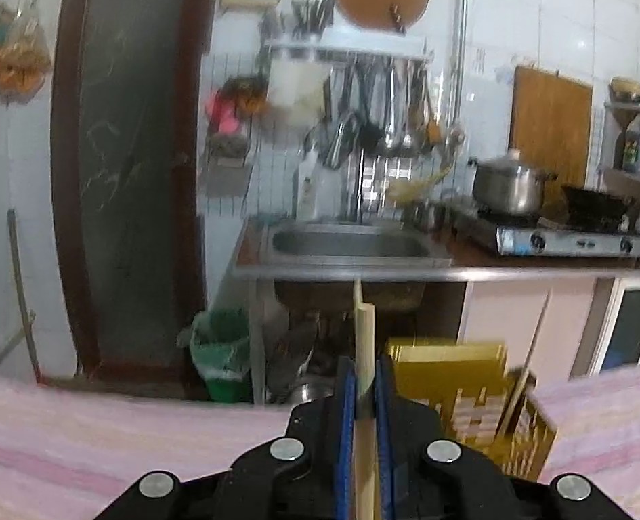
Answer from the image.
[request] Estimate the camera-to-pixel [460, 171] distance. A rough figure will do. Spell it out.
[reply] One hundred fifty-five centimetres
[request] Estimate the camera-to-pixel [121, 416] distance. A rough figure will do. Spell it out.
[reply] Forty-four centimetres
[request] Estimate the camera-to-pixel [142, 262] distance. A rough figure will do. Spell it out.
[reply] One hundred fifty-eight centimetres
